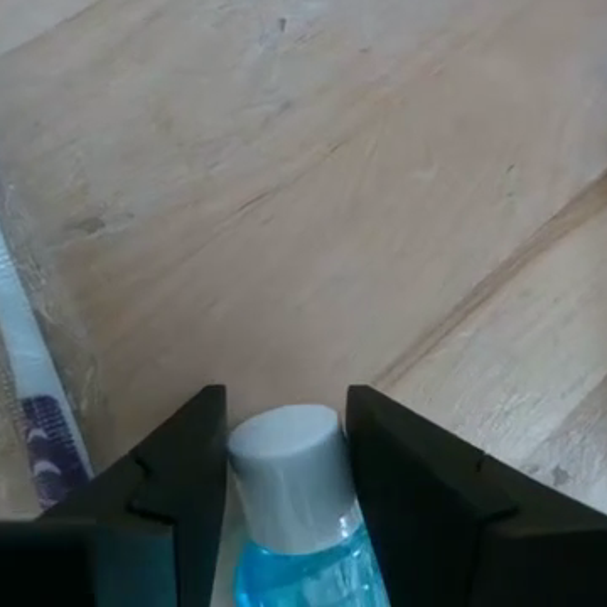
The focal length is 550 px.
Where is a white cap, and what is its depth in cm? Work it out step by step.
Pixel: (287, 445)
Edges: (276, 408), (314, 550)
Size in the image = √((314 − 276)² + (550 − 408)²) = 147 px
Real size ≈ 2.4 cm
Distance = focal length × real size ÷ size in the image = 550 × 2.4 ÷ 147 = 9.0 cm
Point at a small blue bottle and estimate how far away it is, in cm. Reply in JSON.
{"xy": [306, 567], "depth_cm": 9.8}
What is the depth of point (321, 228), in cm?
10.5
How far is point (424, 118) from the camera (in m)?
0.109
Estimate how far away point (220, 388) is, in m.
0.103
